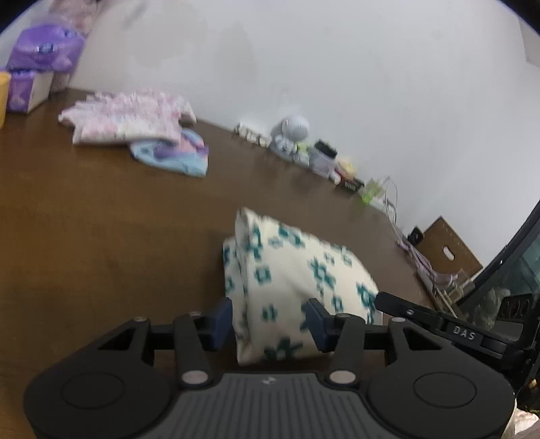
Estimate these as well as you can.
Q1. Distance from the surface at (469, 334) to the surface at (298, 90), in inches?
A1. about 28.7 inches

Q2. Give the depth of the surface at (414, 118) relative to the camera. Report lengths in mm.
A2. about 859 millimeters

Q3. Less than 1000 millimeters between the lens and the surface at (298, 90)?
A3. yep

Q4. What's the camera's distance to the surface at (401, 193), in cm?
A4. about 123.0 centimeters

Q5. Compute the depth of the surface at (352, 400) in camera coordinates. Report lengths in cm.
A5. about 5.0 centimeters

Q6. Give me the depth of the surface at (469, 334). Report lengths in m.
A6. about 0.154 meters

